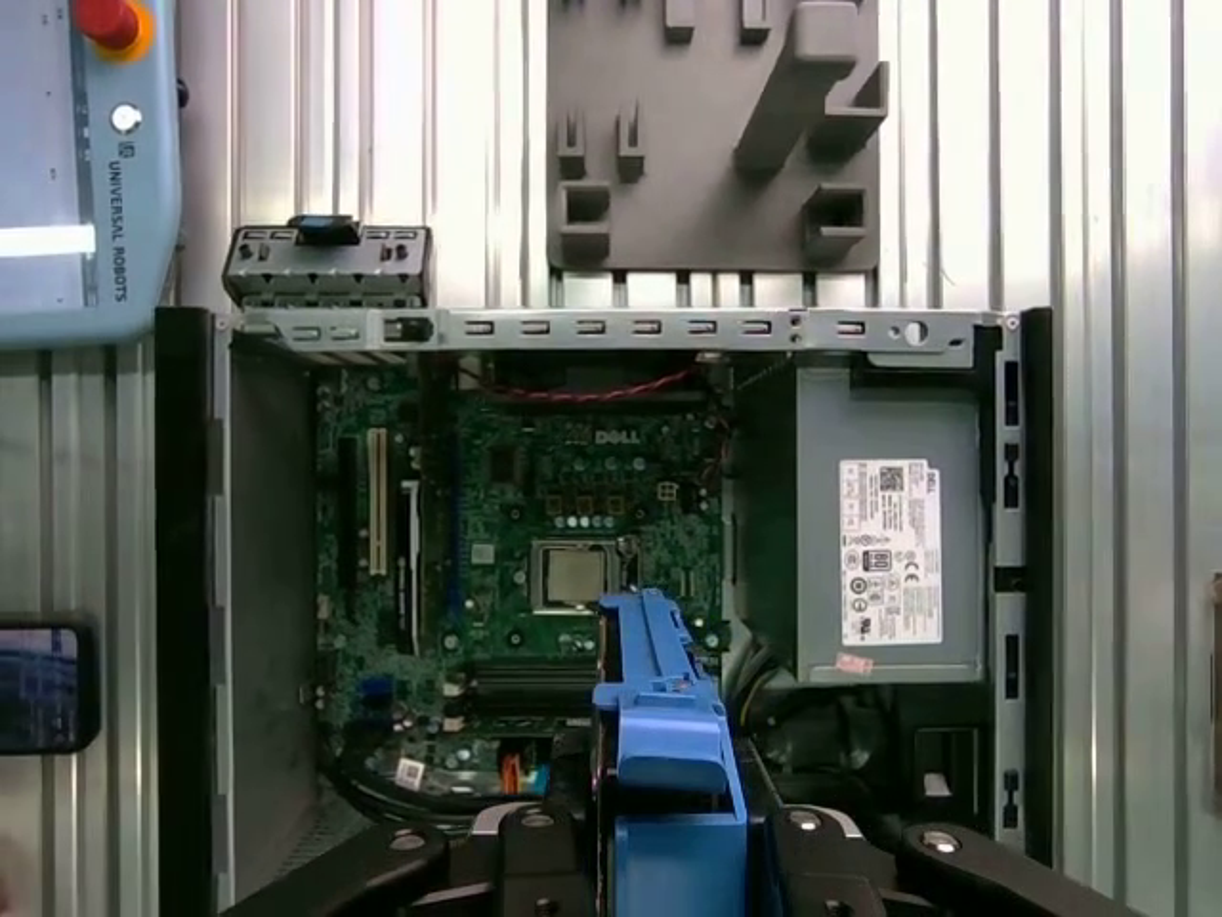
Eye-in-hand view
<question>Turn the picture upside down. Is the white sticker at <888, 497> now to the left or right of the red button at <107, 33>?</question>
<answer>Left</answer>
<question>Rotate the picture 90 degrees clockwise. Does the white sticker at <888, 497> end up below or above the red button at <107, 33>?</question>
<answer>Below</answer>
<question>Sweeping your gaze up the frame from its lower edge, which would you notice first, the white sticker at <888, 497> or the red button at <107, 33>?</question>
<answer>The white sticker</answer>
<question>After a quarter turn clockwise of the image, which of the white sticker at <888, 497> or the red button at <107, 33> lies closer to the right edge?</question>
<answer>The red button</answer>
